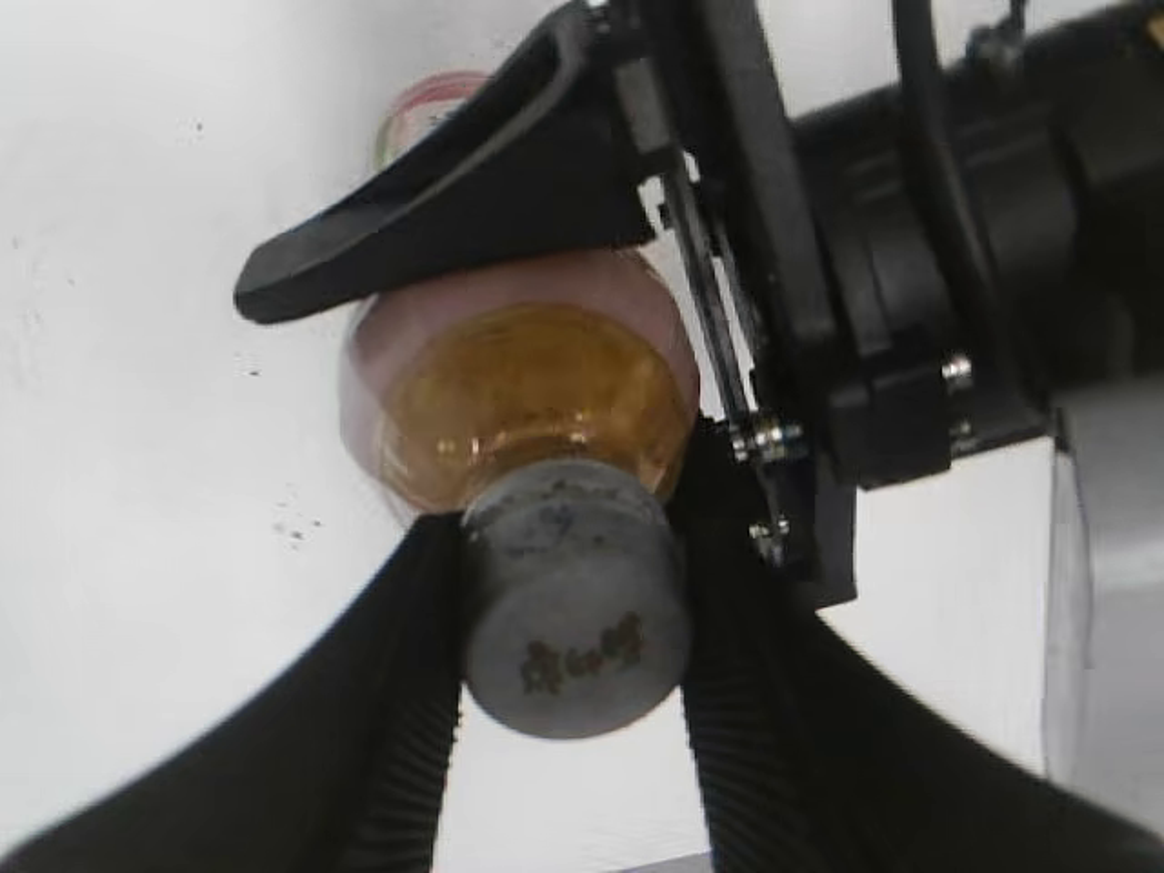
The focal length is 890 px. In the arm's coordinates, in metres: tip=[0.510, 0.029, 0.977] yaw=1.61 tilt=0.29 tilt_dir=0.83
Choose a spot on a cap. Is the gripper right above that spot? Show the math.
Cap: at (579, 628)
Going straight down, the gripper lands at: (577, 589)
Error right in the picture: about -0.004 m
Error up in the picture: about 0.011 m, after correcting for the viewing angle (in raw pixels, the point is below the landing spot)
Picture right, in the arm's axes = (cos(yaw), sin(yaw)) = (cos(1.61), sin(1.61)) = (-0.039, 0.999)
Picture up, in the arm's axes = (-sin(yaw), cos(yaw)) = (-0.999, -0.039)
Move = error right * picture right + error up * picture up = -0.004 * (-0.039, 0.999) + 0.011 * (-0.999, -0.039) = (-0.011, -0.004) m
Target = tip + move = (0.510, 0.029) + (-0.011, -0.004) = (0.499, 0.025) m
Distance to move = sqrt((-0.011)^2 + (-0.004)^2) = 0.012 m
Lined up (within 0.02 m)? 0.012 < 0.02, so yes
